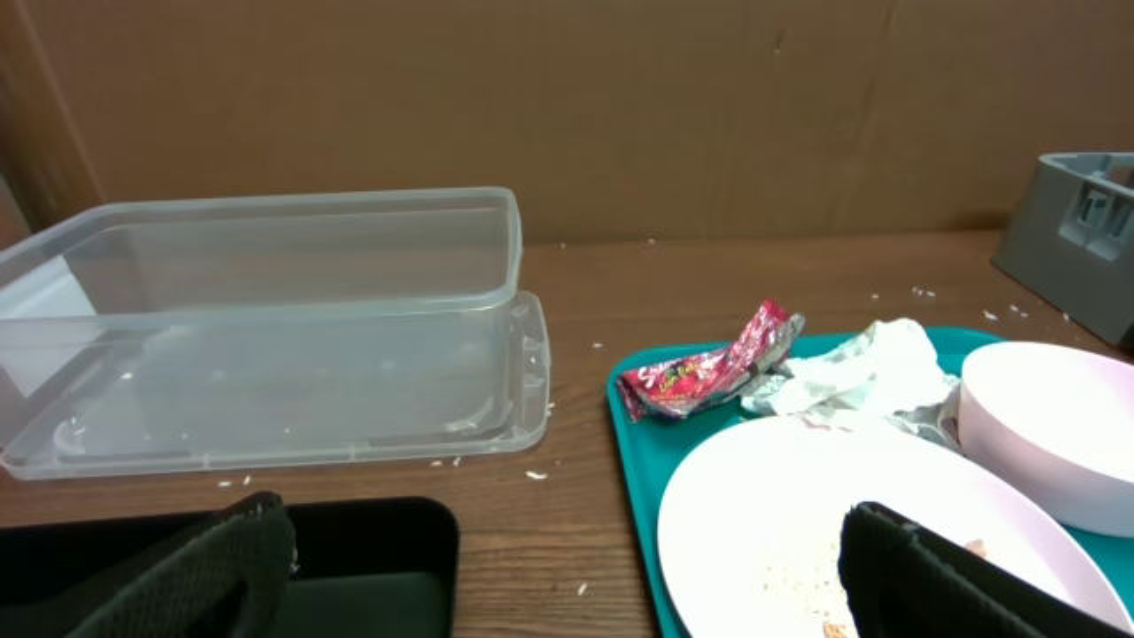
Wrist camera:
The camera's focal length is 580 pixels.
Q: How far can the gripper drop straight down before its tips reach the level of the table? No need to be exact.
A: 17 cm.
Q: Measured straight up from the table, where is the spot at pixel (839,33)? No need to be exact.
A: 20 cm.
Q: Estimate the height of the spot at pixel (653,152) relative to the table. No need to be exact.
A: 9 cm.
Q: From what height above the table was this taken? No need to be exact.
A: 25 cm.
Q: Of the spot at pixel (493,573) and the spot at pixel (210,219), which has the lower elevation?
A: The spot at pixel (493,573).
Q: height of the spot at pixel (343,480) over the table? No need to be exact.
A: 0 cm.
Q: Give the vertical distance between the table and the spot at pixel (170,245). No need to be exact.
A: 7 cm.
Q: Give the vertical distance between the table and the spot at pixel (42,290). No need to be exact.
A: 8 cm.
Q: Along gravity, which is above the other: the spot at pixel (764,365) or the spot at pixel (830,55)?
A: The spot at pixel (830,55).
